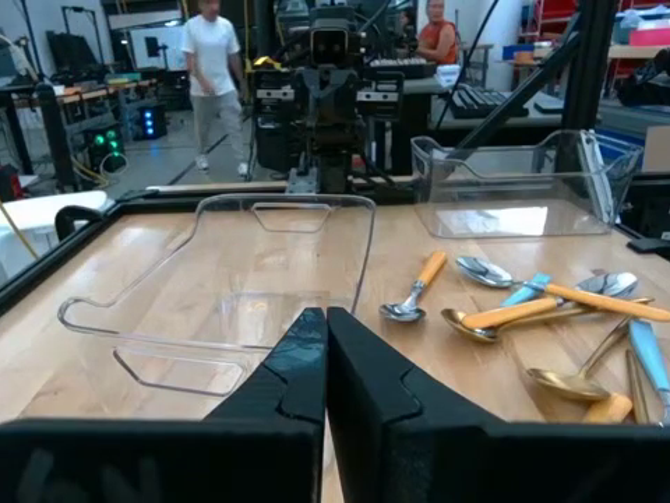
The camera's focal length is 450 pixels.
[request] Scanning this image left to right, as in English, would you reach the orange handle @ (x=504, y=315) before or after the centre?
[reply] after
[request] Should someone push the orange handle @ (x=504, y=315) leftward, as the camera sees it, to bring it within the gripper's reach?
[reply] yes
[request] To place a caption next to the spoon @ (x=405, y=313) inside the gap between the spoon @ (x=405, y=313) and the gripper, should it sit to the right or left of the spoon @ (x=405, y=313)?
[reply] left
